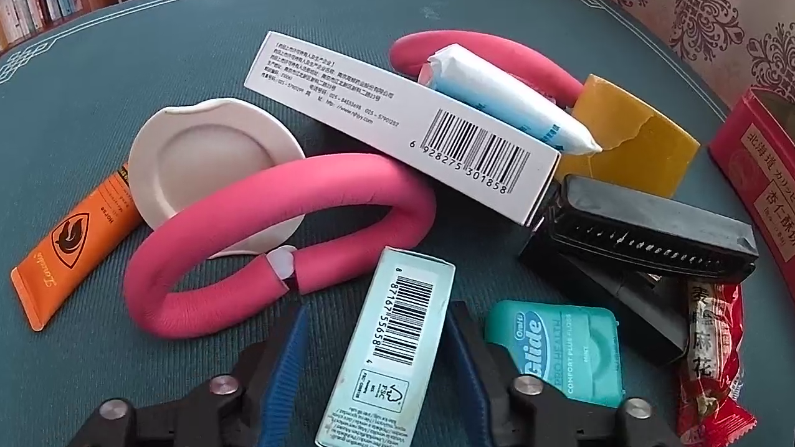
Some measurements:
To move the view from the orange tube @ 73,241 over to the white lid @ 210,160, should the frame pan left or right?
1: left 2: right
2

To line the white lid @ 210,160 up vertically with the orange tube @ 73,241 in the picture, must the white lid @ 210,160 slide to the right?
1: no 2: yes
1

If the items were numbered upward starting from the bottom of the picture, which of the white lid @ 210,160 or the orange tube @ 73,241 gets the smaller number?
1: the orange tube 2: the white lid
1

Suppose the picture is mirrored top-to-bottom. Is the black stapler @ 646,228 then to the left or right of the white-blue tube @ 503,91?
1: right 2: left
1

